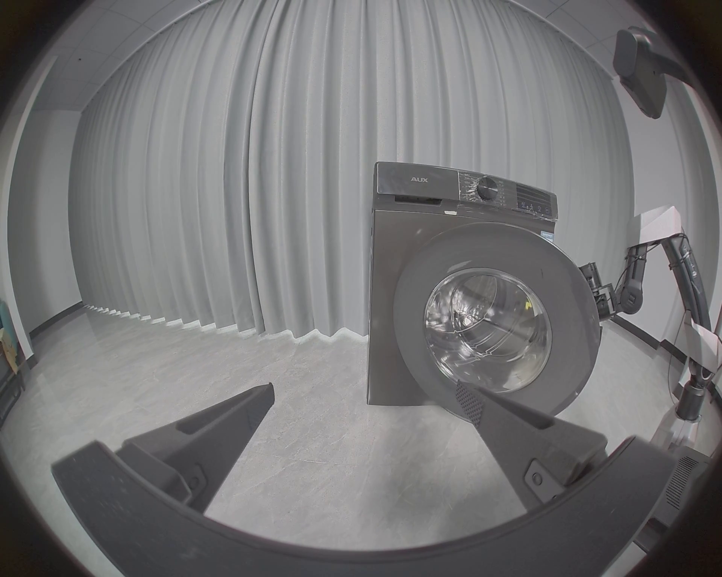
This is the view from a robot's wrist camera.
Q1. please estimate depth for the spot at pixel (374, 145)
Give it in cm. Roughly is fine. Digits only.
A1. 87

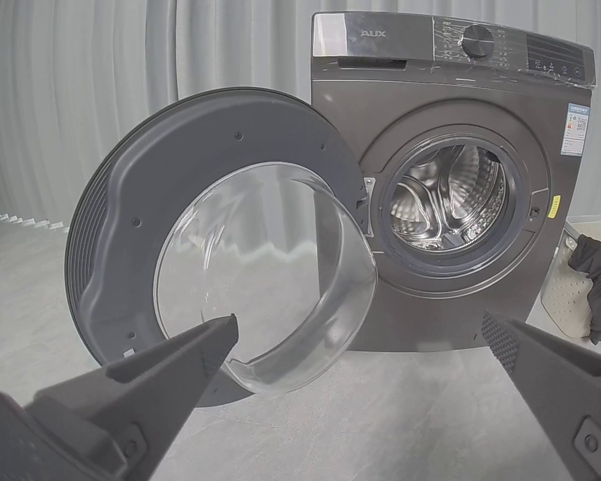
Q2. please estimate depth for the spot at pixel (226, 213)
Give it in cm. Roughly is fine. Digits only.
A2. 26

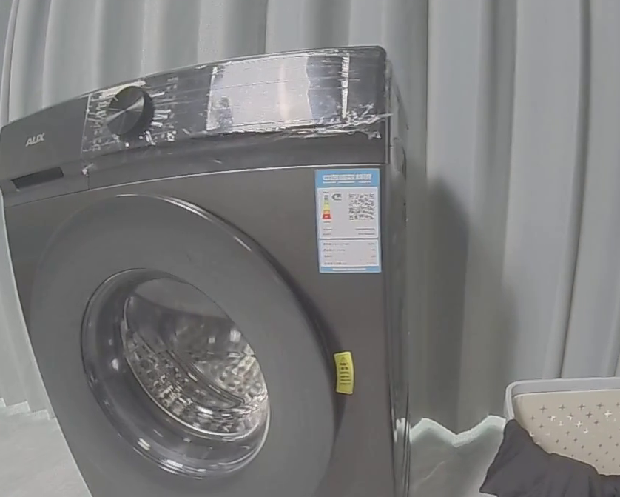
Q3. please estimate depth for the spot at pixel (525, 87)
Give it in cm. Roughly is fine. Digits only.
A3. 85

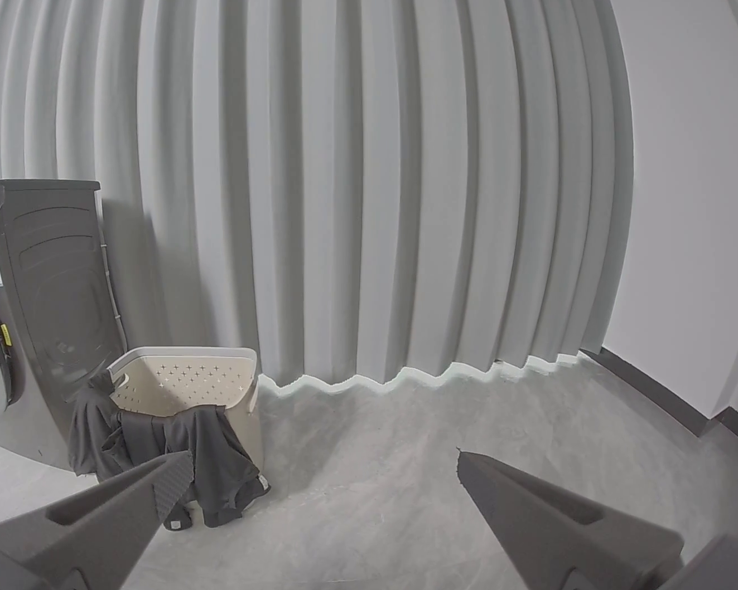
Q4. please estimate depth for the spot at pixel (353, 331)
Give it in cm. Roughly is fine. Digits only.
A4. 112

